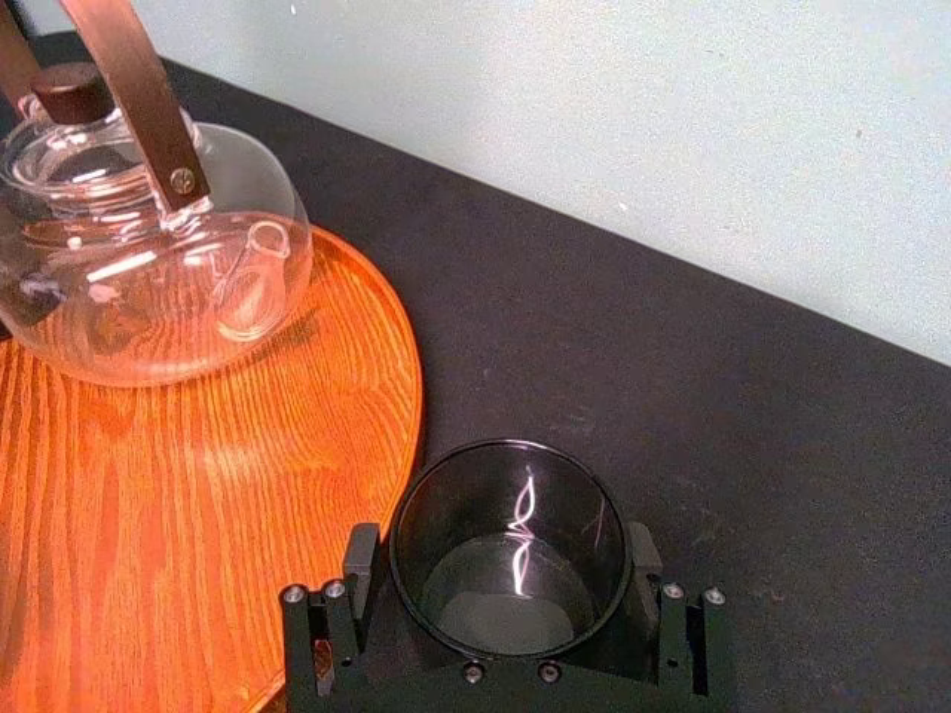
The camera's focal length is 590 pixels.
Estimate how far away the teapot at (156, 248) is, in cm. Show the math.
Physical size ≈ 13.4 cm
Edges: (156, 55), (156, 383)
Apparent size = 383 − 55 = 328 px
Distance = focal length × physical size ÷ apparent size = 590 × 13.4 ÷ 328 = 24.1 cm
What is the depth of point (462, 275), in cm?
33.0
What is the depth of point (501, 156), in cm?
38.7
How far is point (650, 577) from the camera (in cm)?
16.0
